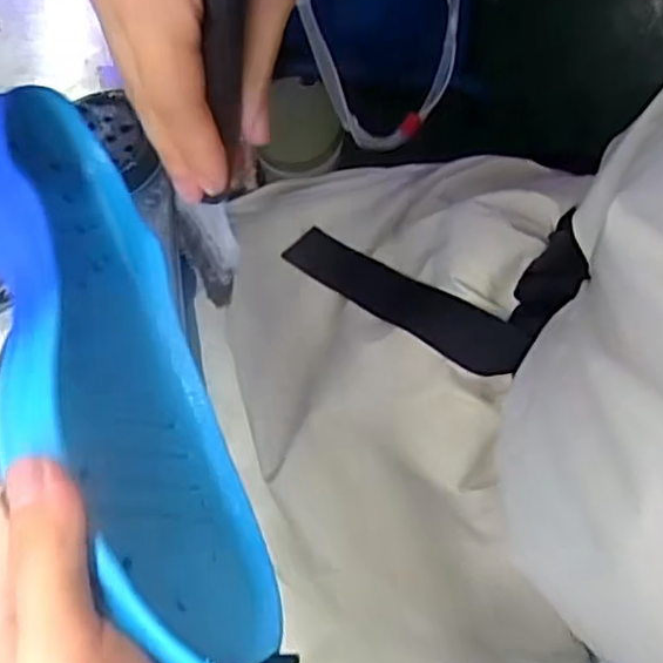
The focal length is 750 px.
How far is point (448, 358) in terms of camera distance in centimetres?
38.9

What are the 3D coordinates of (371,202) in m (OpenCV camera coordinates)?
(0.027, -0.089, 0.515)

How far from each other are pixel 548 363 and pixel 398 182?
0.227 m

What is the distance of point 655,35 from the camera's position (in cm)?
154.7

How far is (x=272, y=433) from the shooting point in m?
0.429

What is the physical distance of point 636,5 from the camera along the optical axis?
4.975 feet

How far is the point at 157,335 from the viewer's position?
29.8 cm

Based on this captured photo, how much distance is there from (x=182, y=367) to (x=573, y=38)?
1.503m

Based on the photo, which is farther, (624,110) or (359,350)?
(624,110)

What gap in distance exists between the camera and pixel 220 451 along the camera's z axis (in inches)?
11.22

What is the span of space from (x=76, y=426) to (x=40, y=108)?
5.87 inches

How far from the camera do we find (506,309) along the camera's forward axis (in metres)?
0.403

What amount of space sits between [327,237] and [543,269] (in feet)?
0.511

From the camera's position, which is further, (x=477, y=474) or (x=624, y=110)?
(x=624, y=110)

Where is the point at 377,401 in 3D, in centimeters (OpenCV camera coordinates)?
(2.3, 3.6, 39.0)

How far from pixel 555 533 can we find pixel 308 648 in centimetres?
25.2

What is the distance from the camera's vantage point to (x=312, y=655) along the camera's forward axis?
0.495m

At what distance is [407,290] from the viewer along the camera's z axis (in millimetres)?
430

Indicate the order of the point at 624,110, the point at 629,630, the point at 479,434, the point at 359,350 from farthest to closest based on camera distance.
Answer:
the point at 624,110 > the point at 359,350 > the point at 479,434 > the point at 629,630

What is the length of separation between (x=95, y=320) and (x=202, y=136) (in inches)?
3.47

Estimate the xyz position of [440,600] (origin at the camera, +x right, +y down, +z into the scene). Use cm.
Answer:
(5.8, 14.4, 41.8)

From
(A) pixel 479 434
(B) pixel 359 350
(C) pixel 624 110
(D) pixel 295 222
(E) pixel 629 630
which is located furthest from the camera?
(C) pixel 624 110

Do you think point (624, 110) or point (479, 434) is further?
point (624, 110)
